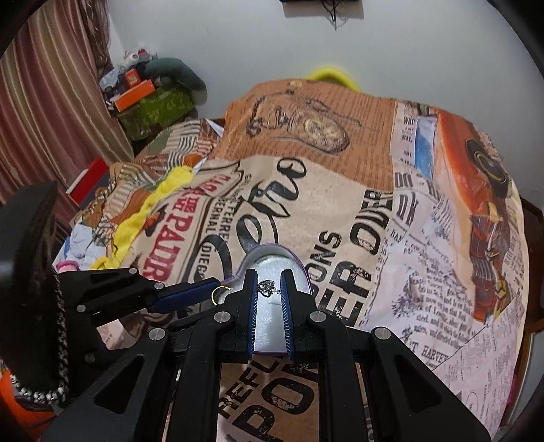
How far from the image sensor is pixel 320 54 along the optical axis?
2.732 feet

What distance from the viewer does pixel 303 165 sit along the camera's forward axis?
0.292m

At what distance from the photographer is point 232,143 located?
0.408m

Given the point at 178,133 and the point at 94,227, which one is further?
the point at 178,133

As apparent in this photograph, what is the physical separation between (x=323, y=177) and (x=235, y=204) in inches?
4.93

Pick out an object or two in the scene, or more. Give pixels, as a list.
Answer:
- silver ring (268, 288)

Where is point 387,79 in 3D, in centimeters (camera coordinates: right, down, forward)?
(65.4, -77.9, 77.8)

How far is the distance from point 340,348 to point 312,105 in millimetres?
497

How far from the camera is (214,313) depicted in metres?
0.080

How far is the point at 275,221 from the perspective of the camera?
0.228 metres

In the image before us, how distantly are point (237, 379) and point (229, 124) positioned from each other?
0.500 m

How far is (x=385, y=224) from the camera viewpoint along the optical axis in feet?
0.695

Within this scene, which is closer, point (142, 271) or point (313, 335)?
point (313, 335)

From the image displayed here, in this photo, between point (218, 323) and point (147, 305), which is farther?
point (147, 305)

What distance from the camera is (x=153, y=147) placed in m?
0.883

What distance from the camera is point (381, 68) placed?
743 mm

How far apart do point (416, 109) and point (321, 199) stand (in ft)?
1.522

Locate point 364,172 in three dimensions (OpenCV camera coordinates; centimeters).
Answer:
(16.1, -8.5, 30.6)
